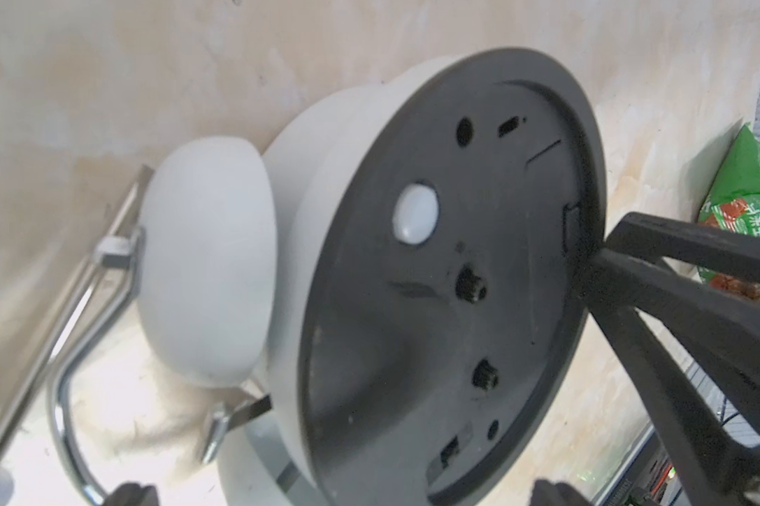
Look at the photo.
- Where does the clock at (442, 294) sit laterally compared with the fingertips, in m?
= right 0.025
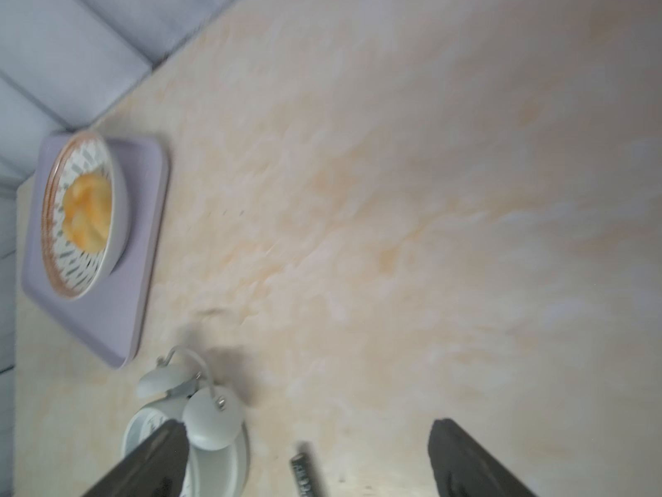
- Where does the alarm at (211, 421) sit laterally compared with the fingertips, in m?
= left 0.076
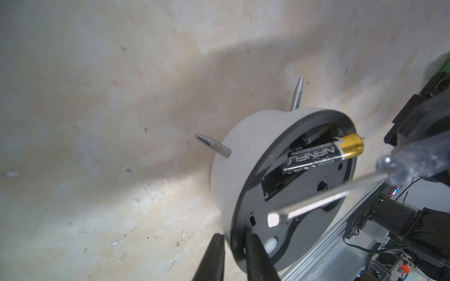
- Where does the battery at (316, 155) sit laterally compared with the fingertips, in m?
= right 0.049
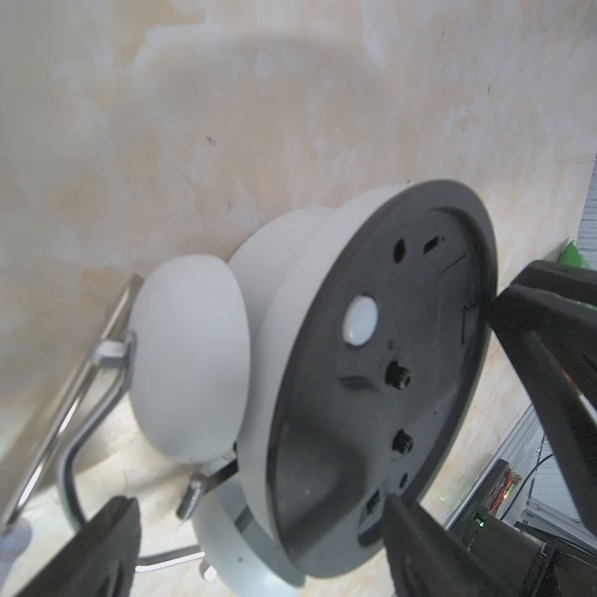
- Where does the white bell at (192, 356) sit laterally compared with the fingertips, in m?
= left 0.012
